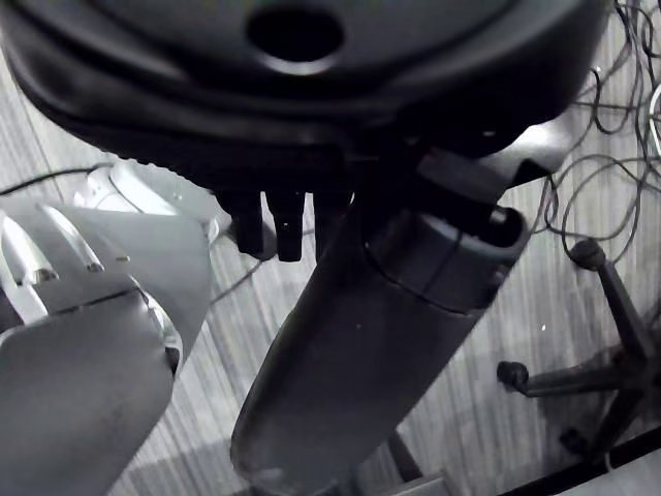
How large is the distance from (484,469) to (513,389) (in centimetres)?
27.1

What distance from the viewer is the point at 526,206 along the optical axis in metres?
0.741

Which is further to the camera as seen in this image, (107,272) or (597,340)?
(597,340)

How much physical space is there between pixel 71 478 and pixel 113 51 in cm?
17.1

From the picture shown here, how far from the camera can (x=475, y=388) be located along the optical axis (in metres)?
0.847

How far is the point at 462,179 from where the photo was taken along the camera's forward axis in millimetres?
64

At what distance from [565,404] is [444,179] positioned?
45.18 inches

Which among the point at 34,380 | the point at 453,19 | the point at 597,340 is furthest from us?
the point at 597,340

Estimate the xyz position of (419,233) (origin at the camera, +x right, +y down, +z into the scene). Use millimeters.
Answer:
(15, -6, 65)

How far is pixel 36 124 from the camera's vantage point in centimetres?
52.2

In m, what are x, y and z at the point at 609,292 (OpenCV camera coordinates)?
(0.614, 0.074, 0.723)

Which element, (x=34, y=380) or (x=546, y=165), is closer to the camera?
(x=546, y=165)

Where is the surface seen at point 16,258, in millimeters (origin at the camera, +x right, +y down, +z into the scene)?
(-170, -1, 158)

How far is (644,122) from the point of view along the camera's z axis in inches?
29.35

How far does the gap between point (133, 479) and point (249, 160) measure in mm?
972

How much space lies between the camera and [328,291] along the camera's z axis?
0.081 metres

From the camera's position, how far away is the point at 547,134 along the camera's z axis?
64 millimetres

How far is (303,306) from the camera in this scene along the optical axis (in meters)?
0.092

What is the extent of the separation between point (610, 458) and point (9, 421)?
1.302 metres

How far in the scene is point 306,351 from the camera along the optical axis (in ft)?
0.294

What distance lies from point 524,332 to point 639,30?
2.480 feet

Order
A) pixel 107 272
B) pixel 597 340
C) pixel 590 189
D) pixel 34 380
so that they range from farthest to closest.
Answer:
pixel 597 340
pixel 590 189
pixel 107 272
pixel 34 380
